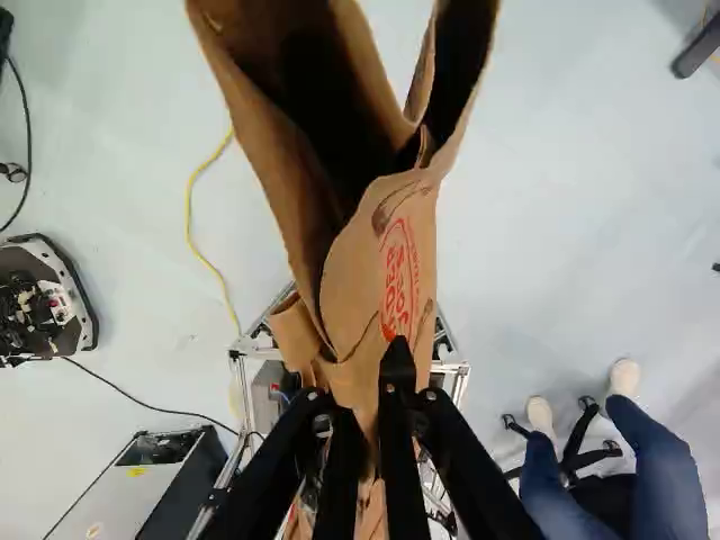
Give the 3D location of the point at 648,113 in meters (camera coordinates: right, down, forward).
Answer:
(0.949, -0.579, 0.871)

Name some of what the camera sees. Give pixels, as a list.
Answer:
- bag (377, 263)

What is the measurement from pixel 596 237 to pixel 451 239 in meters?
0.563

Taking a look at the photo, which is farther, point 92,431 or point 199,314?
point 92,431

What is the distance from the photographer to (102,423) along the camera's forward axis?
146.0 centimetres

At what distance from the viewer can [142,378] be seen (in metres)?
1.336

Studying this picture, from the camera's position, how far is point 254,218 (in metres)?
1.051

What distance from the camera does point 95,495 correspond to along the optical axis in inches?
44.38

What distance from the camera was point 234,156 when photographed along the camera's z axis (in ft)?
3.189

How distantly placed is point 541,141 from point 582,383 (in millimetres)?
1120

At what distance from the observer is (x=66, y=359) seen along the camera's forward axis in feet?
4.327

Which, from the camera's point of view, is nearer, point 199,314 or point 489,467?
point 489,467

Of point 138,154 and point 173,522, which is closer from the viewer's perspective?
point 138,154

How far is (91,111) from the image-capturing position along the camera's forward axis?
3.059 feet

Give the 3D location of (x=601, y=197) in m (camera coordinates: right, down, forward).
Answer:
(0.857, -0.315, 0.979)

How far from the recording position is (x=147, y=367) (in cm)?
131.1

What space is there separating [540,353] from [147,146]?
1.823 m

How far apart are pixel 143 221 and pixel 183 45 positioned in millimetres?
649
